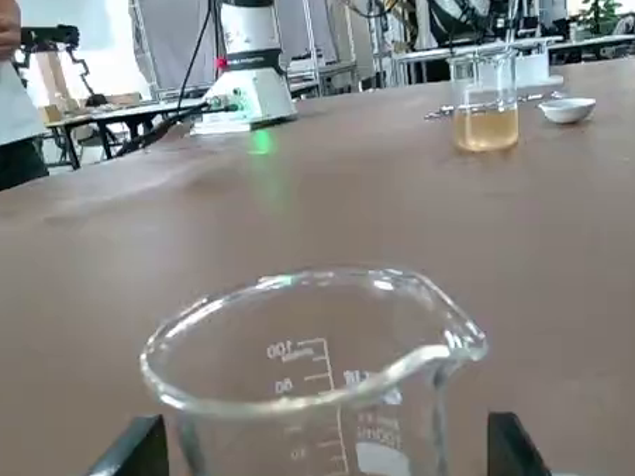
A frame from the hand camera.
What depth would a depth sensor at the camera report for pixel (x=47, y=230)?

535 millimeters.

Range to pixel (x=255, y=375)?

135 millimeters.

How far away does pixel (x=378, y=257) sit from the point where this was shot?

335 millimeters.

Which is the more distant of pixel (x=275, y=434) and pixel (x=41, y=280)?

Pixel (x=41, y=280).

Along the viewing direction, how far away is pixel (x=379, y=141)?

757 millimeters.

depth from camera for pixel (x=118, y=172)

828 millimeters.

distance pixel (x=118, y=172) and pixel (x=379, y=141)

387 millimeters.

